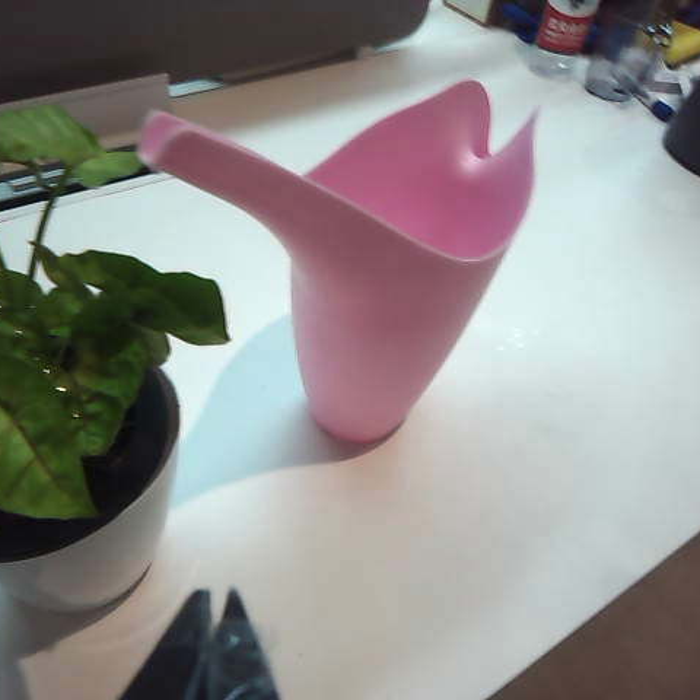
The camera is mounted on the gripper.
What lateral correction lines the TCP up with the potted plant near [24, 439]?
left by 78 millimeters
Checking alignment with the watering can near [401, 279]: does the arm go left or right?
right
What forward distance along the gripper's pointing direction separates the fingertips from the potted plant near [24, 439]?
roughly 115 millimeters
Please estimate how far the watering can near [401, 279] lies ahead of the gripper tips along its pointing axis.
roughly 230 millimeters
